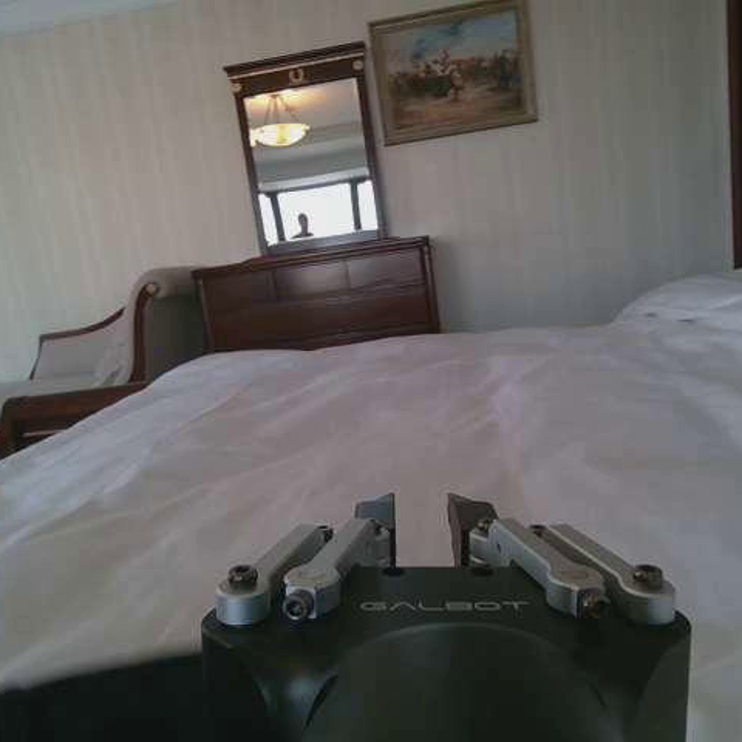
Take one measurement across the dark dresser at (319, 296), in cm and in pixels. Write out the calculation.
Real span ≈ 112.2 cm
Edge pixels: (203, 312), (434, 282)
Span in pixels = sqrt((434 - 203)^2 + (312 - 282)^2) = 233 px
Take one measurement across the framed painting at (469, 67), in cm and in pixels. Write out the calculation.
Real span ≈ 77.1 cm
Edge pixels: (377, 83), (529, 58)
Span in pixels = sqrt((529 - 377)^2 + (83 - 58)^2) = 154 px
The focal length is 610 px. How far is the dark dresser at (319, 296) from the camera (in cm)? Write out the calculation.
Depth = focal length * real span / span in pixels = 610 * 112.2 / 233 = 293.7 cm
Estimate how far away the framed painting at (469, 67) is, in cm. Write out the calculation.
Depth = focal length * real span / span in pixels = 610 * 77.1 / 154 = 305.4 cm
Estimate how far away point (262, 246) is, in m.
3.25
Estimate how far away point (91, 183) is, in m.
3.31
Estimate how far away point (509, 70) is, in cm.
301.8
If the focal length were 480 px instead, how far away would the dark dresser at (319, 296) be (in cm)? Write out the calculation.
Depth = focal length * real span / span in pixels = 480 * 112.2 / 233 = 231.1 cm
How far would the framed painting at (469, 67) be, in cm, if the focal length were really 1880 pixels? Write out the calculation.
Depth = focal length * real span / span in pixels = 1880 * 77.1 / 154 = 941.2 cm
